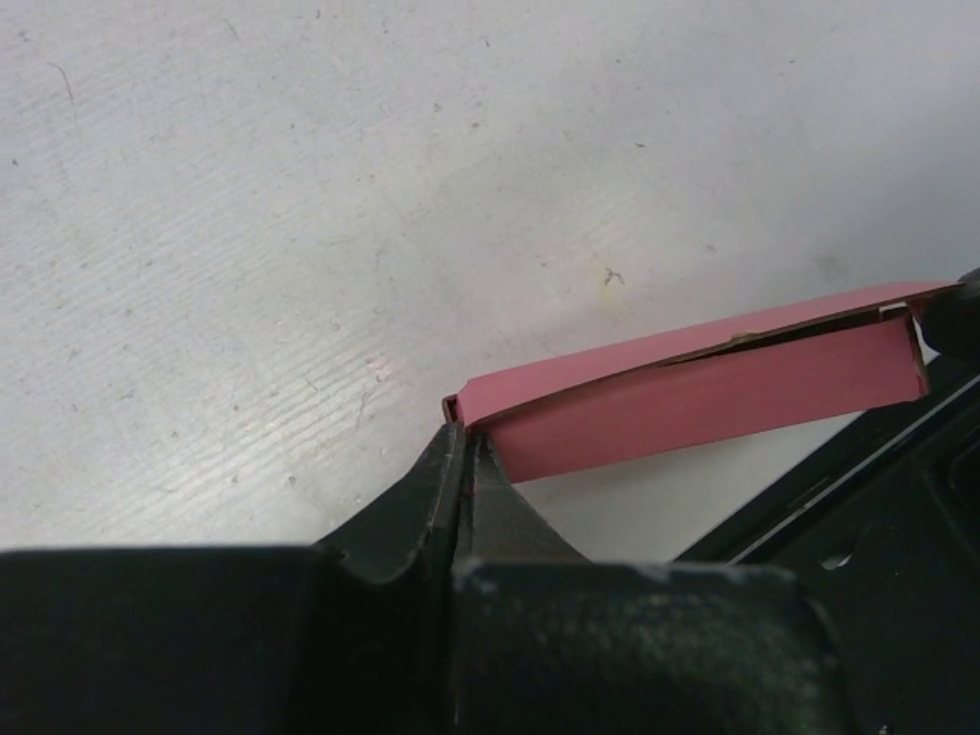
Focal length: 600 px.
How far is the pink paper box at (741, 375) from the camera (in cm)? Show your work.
Physical size ~ 11.4 cm
Edge pixels: (476, 432), (916, 338)
Size in the image = sqrt((916 - 476)**2 + (432 - 338)**2) = 450 px
Depth = focal length * physical size / size in the image = 600 * 11.4 / 450 = 15.2 cm
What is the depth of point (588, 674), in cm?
2.9
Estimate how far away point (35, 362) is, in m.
0.21
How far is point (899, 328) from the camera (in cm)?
15.0
